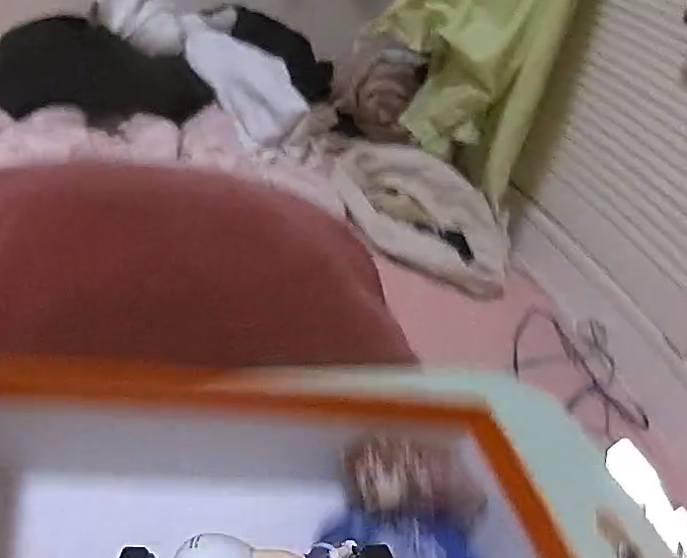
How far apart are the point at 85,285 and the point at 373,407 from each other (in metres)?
0.176

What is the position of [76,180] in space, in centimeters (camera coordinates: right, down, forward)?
(-17.2, -7.1, 37.1)

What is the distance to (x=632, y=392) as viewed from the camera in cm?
89.5

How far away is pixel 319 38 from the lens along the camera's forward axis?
139.8 centimetres

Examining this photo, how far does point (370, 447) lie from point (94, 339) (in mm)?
163

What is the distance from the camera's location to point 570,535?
34.1cm

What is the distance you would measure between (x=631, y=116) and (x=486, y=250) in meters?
0.350

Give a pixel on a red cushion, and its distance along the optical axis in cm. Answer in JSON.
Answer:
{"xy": [117, 269], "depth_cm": 33.8}

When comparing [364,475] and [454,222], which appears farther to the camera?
[454,222]

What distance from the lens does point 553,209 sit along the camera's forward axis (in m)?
1.064

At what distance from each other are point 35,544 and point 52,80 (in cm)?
85.5

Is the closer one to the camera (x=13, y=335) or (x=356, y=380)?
(x=13, y=335)

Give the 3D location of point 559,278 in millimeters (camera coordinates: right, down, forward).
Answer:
(385, -14, 1043)

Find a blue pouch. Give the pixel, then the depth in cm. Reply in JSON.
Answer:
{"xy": [419, 549], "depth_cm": 26.0}

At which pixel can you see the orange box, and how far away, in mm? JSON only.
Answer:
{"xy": [530, 515], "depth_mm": 263}

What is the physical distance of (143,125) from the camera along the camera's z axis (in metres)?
0.923

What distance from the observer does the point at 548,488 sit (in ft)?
1.228

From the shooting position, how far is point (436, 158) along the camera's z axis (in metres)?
1.037

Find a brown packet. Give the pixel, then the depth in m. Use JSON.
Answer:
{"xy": [397, 471], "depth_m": 0.286}

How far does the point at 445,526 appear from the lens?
275 mm

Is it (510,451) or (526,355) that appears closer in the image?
(510,451)
